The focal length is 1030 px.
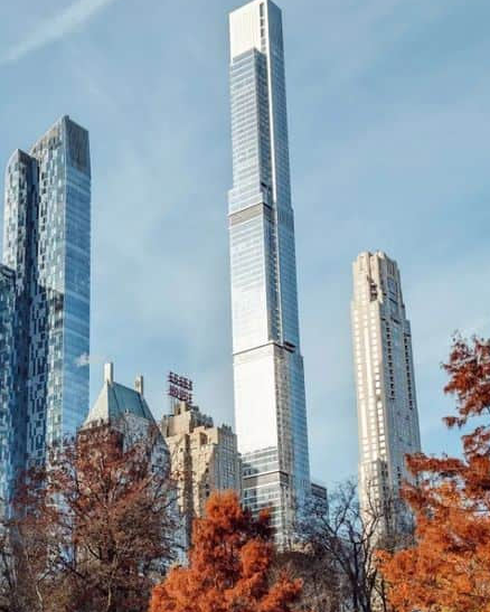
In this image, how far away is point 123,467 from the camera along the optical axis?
46.4 meters

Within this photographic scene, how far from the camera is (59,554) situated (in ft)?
146

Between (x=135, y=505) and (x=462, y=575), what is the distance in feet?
80.6

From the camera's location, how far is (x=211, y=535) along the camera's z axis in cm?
2388

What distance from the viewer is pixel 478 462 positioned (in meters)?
20.7

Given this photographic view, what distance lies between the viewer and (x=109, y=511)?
137 ft

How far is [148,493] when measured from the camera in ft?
147

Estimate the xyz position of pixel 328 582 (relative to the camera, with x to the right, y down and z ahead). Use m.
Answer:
(4.19, 14.21, 52.70)

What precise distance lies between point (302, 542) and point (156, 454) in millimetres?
15233

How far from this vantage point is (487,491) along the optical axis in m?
20.5

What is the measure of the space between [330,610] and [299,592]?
2504cm

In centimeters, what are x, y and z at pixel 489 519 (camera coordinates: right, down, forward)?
(460, 413, 2021)

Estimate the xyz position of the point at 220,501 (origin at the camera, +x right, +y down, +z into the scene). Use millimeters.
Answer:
(-591, 4732, 24548)

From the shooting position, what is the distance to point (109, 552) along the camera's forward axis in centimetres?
4256

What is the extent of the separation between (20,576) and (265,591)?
23357mm

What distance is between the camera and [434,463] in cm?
2082
